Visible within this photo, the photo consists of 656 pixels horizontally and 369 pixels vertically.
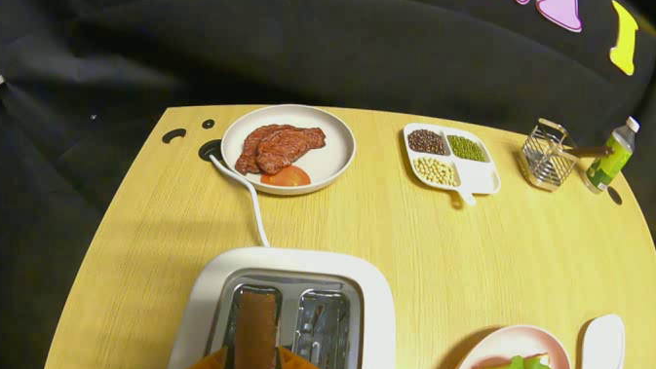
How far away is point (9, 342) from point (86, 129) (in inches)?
22.94

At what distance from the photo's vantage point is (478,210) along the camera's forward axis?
446mm

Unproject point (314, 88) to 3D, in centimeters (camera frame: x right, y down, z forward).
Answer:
(-1.9, -21.4, 59.5)

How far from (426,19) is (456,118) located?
0.26m

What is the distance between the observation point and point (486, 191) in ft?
1.51

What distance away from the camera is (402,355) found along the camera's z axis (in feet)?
0.94

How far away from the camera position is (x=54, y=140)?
509 millimetres

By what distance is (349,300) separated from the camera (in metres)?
0.17

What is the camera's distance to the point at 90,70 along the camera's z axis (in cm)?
47.4

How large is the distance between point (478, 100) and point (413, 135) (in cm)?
21.8

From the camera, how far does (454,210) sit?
441mm

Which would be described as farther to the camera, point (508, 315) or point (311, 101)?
point (311, 101)

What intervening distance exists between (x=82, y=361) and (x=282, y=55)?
61.8cm

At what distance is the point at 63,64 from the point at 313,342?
69.2 centimetres

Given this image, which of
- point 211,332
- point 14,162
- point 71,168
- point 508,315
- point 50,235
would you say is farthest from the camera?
point 71,168

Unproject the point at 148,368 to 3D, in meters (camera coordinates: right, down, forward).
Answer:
(-0.181, 0.220, 0.242)

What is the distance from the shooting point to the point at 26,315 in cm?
37.8

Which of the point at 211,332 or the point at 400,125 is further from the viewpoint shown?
the point at 400,125

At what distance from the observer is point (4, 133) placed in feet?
1.28

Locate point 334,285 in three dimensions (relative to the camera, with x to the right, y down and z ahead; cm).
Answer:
(0.5, 6.5, 17.3)

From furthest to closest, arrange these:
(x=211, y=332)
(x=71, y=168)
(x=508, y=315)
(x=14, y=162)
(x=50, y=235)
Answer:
1. (x=71, y=168)
2. (x=50, y=235)
3. (x=14, y=162)
4. (x=508, y=315)
5. (x=211, y=332)

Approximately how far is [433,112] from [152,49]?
0.57 metres

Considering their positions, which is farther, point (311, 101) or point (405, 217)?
point (311, 101)
